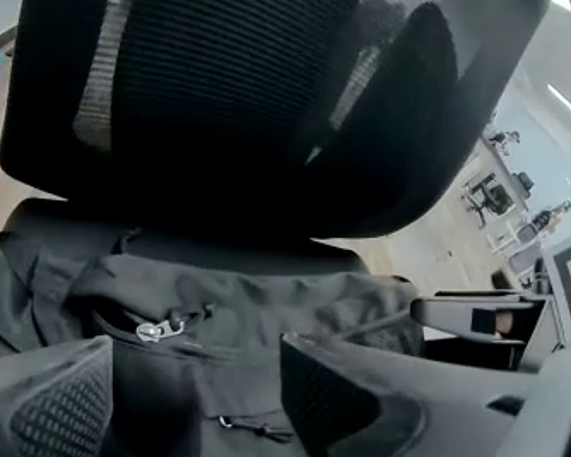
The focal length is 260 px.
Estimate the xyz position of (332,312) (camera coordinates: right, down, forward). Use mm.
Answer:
(51, 86, 275)

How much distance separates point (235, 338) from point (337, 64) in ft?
0.727

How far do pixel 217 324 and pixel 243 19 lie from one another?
0.216 metres

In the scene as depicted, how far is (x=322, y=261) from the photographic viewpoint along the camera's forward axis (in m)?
0.362

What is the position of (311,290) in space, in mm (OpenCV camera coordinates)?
(29, 63, 275)

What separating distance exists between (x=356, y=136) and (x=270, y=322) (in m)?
0.181

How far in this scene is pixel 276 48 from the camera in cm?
14.6

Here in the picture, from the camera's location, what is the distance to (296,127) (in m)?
0.199

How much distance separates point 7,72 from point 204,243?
1.229 meters

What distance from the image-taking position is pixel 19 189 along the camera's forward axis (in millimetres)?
443

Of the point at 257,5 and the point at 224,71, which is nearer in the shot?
the point at 257,5

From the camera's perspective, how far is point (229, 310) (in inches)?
8.26

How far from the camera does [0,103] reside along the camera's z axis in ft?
1.561

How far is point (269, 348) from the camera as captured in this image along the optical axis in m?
0.217

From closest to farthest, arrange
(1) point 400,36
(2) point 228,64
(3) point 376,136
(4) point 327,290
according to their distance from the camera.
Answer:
1. (2) point 228,64
2. (1) point 400,36
3. (3) point 376,136
4. (4) point 327,290

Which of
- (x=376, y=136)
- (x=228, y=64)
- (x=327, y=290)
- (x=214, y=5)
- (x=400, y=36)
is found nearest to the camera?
(x=214, y=5)

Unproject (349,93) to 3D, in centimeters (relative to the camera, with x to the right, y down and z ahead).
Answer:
(5.4, -10.2, 19.3)

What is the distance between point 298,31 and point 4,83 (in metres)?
1.205

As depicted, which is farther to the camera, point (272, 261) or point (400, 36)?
point (272, 261)

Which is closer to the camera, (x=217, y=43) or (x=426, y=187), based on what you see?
(x=217, y=43)

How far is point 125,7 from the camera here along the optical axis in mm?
92

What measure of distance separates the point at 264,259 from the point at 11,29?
1601mm

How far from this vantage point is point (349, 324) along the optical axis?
0.272 meters
